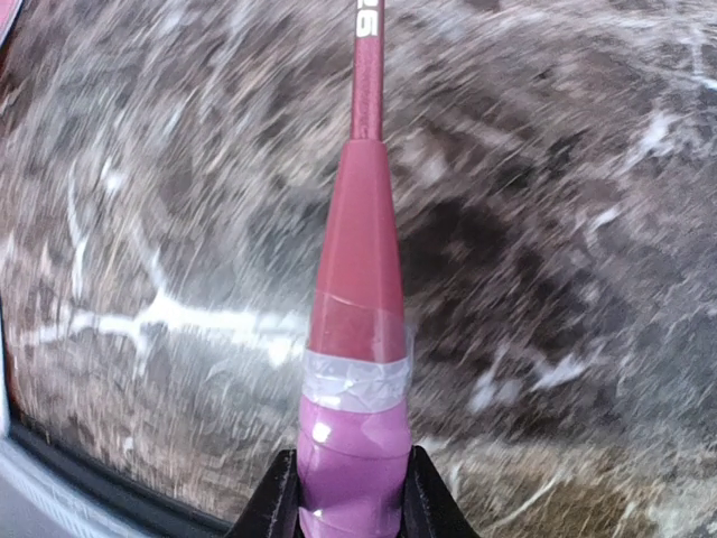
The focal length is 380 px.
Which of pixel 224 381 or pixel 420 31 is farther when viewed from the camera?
pixel 224 381

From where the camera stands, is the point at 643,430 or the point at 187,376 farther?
the point at 187,376

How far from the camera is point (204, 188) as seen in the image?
0.143 m

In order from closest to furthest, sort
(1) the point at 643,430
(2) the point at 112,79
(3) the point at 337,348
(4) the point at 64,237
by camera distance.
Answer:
(3) the point at 337,348 < (1) the point at 643,430 < (2) the point at 112,79 < (4) the point at 64,237

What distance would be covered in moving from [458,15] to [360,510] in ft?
0.493

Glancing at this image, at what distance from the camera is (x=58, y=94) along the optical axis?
163mm

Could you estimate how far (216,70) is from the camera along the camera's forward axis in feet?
0.443

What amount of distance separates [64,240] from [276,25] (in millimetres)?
157

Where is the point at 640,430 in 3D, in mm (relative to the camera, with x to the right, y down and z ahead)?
(113, 62, 110)

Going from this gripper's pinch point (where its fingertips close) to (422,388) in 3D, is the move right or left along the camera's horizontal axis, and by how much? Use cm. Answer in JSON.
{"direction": "right", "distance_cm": 2.6}

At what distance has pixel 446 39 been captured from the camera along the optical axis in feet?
0.368

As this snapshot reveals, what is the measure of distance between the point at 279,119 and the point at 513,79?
0.083m

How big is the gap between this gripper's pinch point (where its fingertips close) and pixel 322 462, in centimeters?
2.4

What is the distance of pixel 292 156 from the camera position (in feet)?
0.432

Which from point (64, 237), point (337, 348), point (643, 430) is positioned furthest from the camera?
point (64, 237)

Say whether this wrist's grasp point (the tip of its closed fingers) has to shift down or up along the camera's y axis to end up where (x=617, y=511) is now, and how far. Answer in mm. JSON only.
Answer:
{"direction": "down", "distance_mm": 53}

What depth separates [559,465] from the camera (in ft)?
0.394

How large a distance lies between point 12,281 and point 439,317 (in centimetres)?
27.0

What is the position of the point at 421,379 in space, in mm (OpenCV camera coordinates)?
(26, 39, 130)

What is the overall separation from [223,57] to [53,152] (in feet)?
0.408

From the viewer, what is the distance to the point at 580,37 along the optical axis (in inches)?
3.92

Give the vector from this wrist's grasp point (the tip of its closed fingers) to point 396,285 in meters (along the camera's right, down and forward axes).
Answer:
(0.009, -0.049, -0.018)

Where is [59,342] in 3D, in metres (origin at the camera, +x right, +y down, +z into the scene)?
(-0.174, 0.044, 0.184)

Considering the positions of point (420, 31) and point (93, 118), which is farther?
point (93, 118)

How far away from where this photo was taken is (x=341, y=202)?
0.076 metres

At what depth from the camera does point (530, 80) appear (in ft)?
0.352

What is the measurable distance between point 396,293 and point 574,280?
0.247 feet
